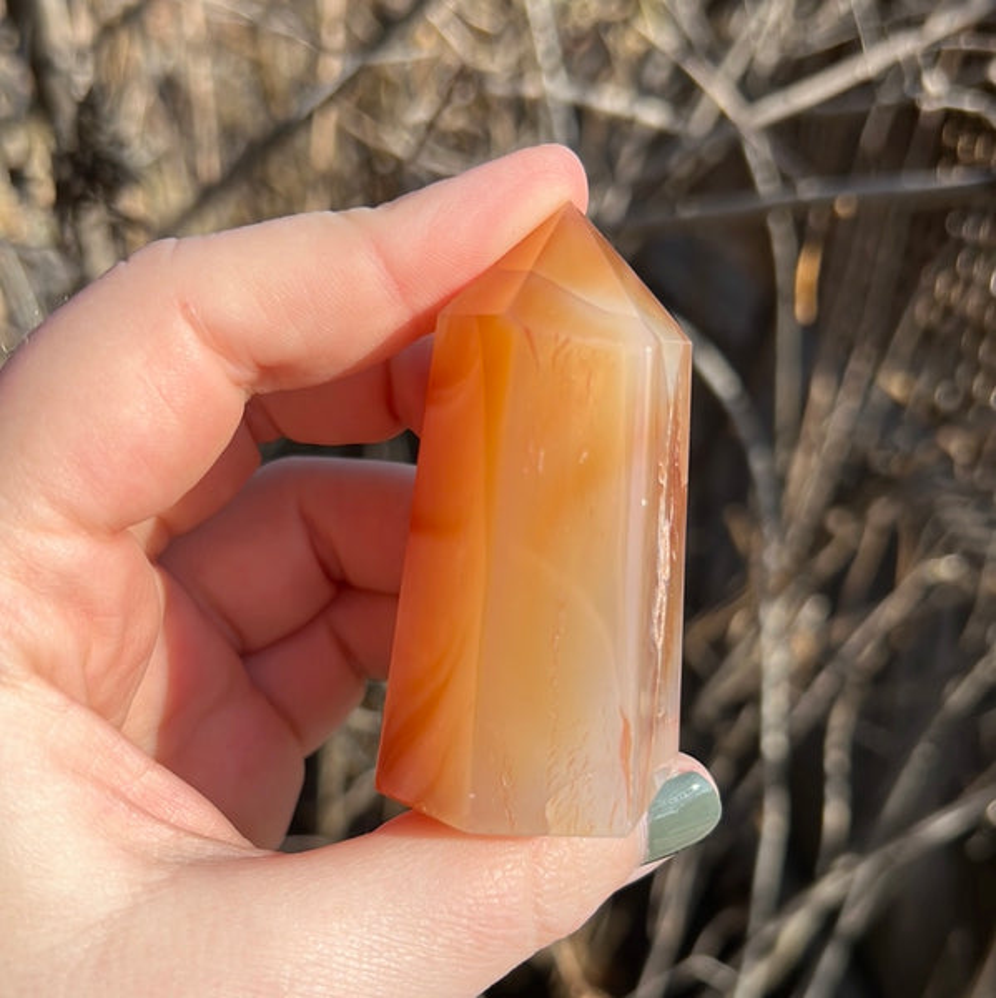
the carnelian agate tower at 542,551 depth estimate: 16.0 cm
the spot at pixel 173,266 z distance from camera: 17.3 cm
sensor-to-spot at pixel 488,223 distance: 17.9 cm
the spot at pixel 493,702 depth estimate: 16.2 cm
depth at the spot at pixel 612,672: 16.3 cm
